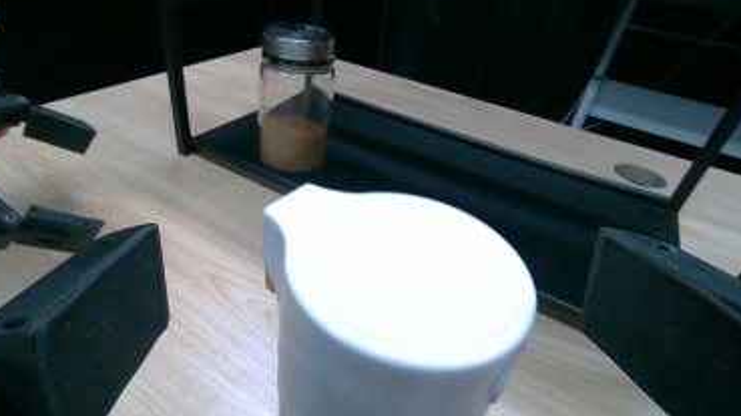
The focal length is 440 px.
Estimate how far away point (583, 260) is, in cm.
28.6
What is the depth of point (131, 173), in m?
0.35
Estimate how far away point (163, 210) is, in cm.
31.6
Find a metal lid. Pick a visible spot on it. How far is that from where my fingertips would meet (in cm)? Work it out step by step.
Where the fingertips would meet: at (369, 235), depth: about 11.2 cm
Metal lid: at (302, 43), depth: about 29.8 cm
Ahead = object depth - fingertip depth = 29.8 - 11.2 = 18.6 cm
Right of the fingertips: about -3.1 cm
Down from the fingertips: about -12.0 cm
Total distance = sqrt(ahead^2 + right^2 + down^2) = sqrt(18.6^2 + (-3.1)^2 + (-12.0)^2) = 22.4 cm
